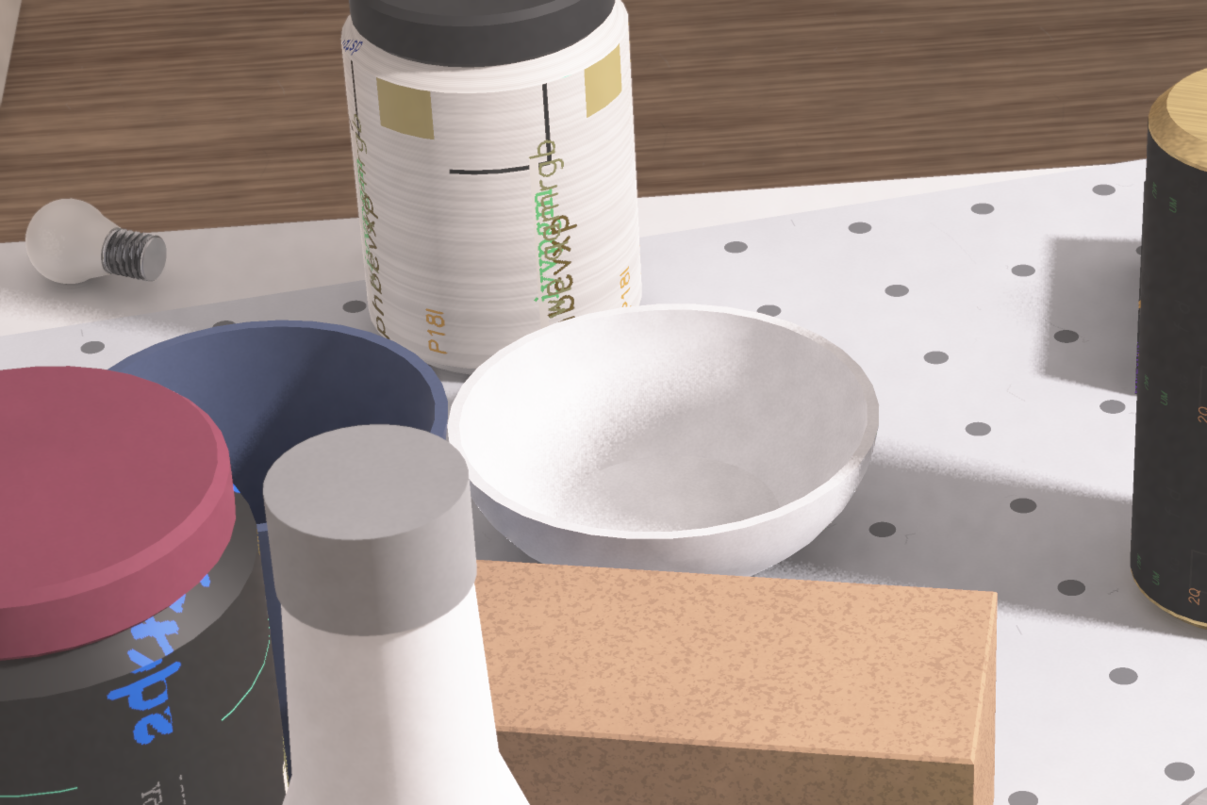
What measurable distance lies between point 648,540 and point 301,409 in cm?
8.9

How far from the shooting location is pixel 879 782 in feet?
2.349

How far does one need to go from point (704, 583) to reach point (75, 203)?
31.2 cm

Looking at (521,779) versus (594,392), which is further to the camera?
(594,392)

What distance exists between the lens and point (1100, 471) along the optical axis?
902 mm

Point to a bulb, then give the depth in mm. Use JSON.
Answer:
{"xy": [90, 245], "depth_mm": 996}

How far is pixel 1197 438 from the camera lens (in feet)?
2.656

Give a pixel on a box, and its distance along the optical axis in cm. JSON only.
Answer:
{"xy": [737, 688], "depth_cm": 73.3}

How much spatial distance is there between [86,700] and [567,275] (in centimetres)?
33.6

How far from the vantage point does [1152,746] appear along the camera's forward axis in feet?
2.640

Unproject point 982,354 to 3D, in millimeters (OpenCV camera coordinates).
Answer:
(105, -13, 953)

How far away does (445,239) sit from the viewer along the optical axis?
0.929m

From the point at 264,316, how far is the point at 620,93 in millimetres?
133

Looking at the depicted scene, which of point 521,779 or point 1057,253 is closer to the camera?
point 521,779

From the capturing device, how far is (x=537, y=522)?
0.833 m

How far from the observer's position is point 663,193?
246.0 cm

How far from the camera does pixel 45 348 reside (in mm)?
981

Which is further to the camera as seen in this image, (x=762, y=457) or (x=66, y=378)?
(x=762, y=457)

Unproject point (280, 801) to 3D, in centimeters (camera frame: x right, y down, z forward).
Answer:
(-6.4, 7.9, 68.2)
